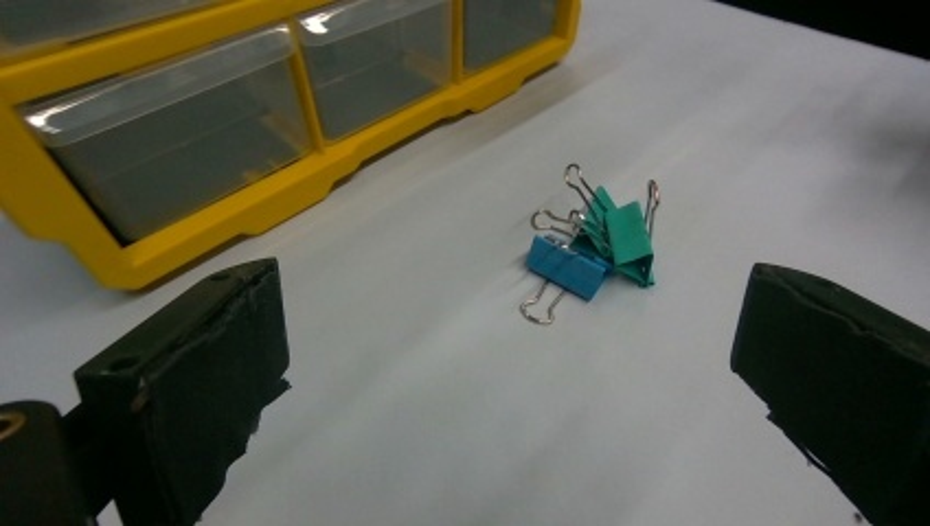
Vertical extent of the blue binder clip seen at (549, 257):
2.0 centimeters.
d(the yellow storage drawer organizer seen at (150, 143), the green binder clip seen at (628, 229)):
24.5 centimeters.
